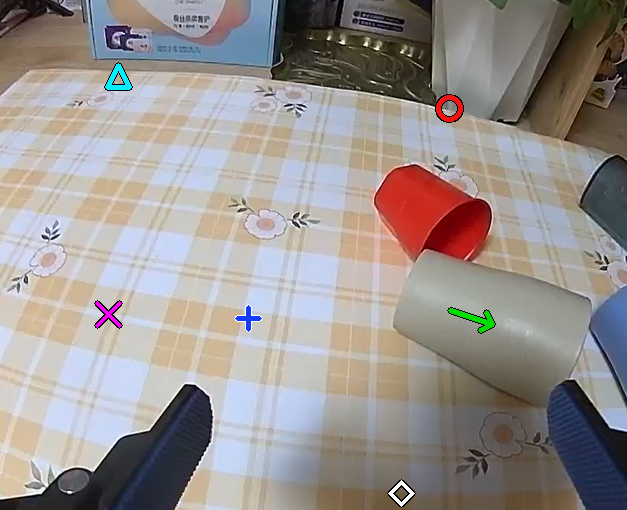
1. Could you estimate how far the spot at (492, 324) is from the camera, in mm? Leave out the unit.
228
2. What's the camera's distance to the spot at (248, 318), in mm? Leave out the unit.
282
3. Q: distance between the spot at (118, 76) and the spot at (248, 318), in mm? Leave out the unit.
368
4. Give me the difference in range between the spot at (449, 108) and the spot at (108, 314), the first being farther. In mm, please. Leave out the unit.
252
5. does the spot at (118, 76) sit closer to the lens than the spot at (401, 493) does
No.
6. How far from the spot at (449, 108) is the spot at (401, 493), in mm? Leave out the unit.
454
